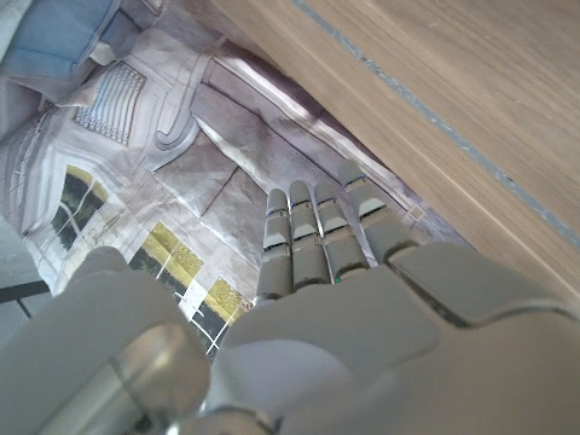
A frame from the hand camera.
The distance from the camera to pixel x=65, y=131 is 68.2 cm.
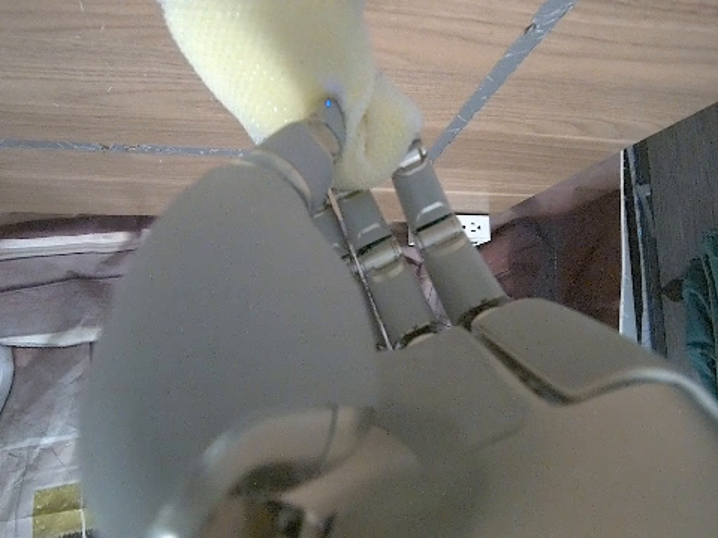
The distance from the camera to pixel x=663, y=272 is 151.1 cm.
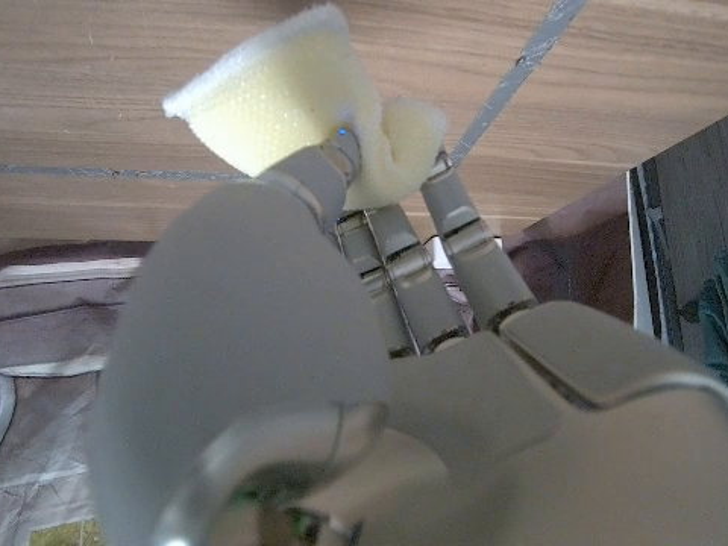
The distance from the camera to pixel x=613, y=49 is 23.3 cm.
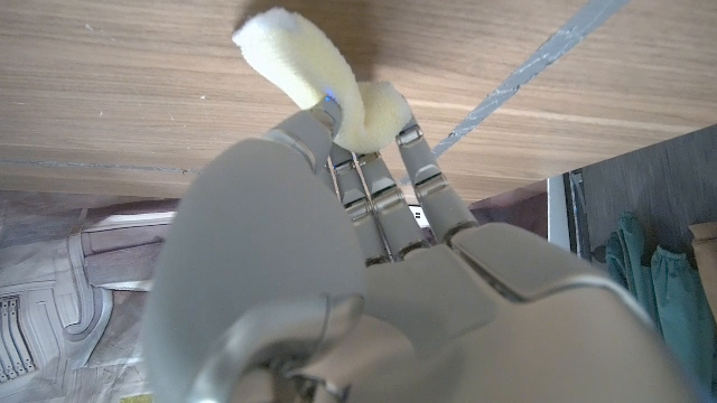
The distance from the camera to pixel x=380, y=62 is 16.7 cm.
